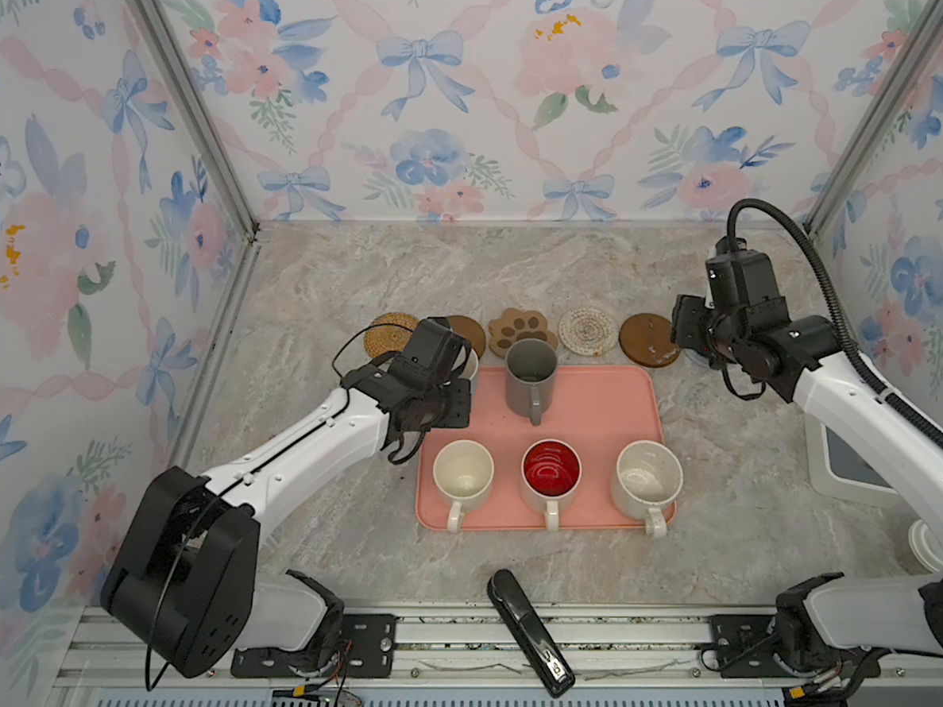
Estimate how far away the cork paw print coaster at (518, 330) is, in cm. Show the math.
Opposite edges: (489, 337), (548, 322)
True size ~ 11.0 cm
Apparent size = sqrt((548 - 489)**2 + (337 - 322)**2) = 61 px
Focal length ~ 590 px
Depth = focal length * true size / apparent size = 590 * 11.0 / 61 = 106.4 cm
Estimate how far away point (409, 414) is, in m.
0.62
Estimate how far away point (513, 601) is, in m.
0.74
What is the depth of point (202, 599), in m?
0.42
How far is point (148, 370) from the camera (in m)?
0.92
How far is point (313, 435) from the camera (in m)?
0.53
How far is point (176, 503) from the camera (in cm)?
43.6
